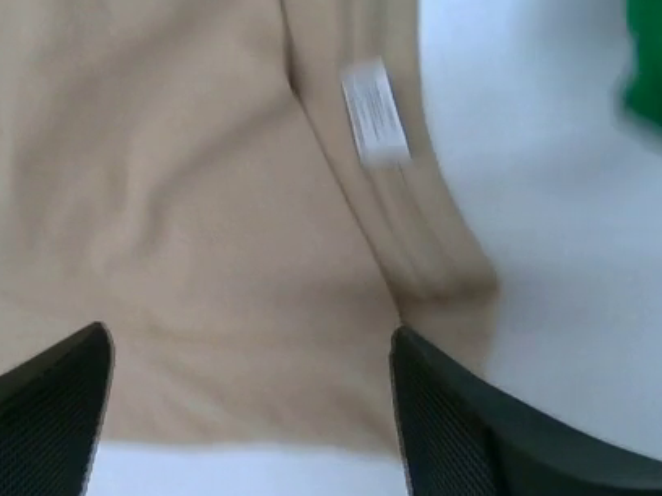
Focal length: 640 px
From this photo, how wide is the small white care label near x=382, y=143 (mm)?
17 mm.
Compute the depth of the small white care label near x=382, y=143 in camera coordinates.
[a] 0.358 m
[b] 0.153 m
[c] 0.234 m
c
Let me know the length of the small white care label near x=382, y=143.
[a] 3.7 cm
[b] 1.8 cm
a
